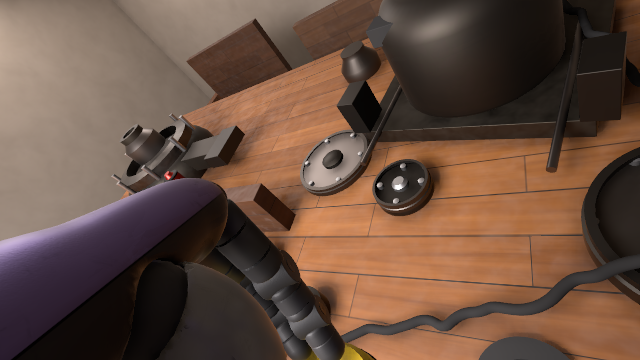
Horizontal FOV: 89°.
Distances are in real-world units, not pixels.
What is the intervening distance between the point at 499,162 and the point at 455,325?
1.260 ft

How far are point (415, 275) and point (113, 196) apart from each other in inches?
139.36

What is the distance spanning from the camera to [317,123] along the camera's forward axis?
4.258 ft

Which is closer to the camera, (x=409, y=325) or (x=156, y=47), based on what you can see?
(x=409, y=325)

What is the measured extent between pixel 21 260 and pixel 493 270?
0.68 metres

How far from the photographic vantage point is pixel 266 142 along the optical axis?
4.722 feet

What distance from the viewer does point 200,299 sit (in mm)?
117

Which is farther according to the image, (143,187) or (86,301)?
(143,187)

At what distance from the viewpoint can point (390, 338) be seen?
64.0cm

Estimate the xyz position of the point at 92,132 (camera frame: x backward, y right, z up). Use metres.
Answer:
(-3.266, -2.282, 0.477)

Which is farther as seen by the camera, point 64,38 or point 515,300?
point 64,38

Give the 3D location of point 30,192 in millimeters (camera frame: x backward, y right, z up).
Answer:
(-2837, -2523, -109)

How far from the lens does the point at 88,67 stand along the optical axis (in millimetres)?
3301

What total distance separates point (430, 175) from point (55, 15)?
3.97 m

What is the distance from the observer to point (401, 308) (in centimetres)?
66.4

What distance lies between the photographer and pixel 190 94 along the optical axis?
165.37 inches

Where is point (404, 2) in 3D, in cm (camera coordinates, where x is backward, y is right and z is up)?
(-72.8, 18.9, 39.7)

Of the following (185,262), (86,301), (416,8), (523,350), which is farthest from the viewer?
(416,8)

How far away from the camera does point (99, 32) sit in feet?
11.22

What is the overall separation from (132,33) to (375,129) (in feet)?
12.65

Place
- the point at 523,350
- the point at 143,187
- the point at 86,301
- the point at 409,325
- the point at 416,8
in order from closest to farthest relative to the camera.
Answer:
1. the point at 86,301
2. the point at 523,350
3. the point at 409,325
4. the point at 416,8
5. the point at 143,187

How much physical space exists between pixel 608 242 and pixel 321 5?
2965 mm

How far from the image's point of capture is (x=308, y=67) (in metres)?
1.70
